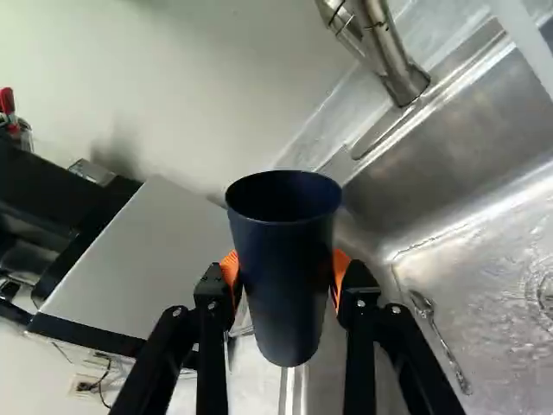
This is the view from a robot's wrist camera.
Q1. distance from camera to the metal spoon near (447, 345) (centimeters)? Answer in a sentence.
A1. The metal spoon near (447, 345) appears at a camera distance of 31.5 centimeters.

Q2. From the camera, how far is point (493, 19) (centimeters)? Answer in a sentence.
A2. The camera is separated from point (493, 19) by 25.8 centimeters.

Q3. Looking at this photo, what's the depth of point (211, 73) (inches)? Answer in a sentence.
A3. In this image, the depth of point (211, 73) is roughly 16.3 inches.

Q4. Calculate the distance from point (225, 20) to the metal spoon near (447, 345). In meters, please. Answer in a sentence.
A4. Point (225, 20) and the metal spoon near (447, 345) are 0.653 meters apart.

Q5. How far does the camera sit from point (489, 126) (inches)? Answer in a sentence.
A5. The distance from the camera to point (489, 126) is 11.2 inches.

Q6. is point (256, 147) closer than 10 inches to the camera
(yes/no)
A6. no

